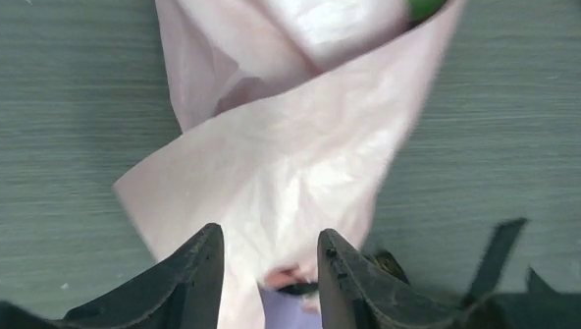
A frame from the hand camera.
what is distance of point (453, 34) to the camera
Give it in centimetres.
Answer: 33.4
Tell me the distance between the camera and point (393, 27). Give it in centimetres.
Answer: 22.8
camera to point (291, 101) distance pls
Give it in centimetres.
Answer: 20.6
I want to know how far point (138, 104) is from the camera. Give it in centimetres.
Answer: 28.2
Calculate the distance from point (453, 34) to point (393, 27). Give it in centimetres.
Answer: 13.1
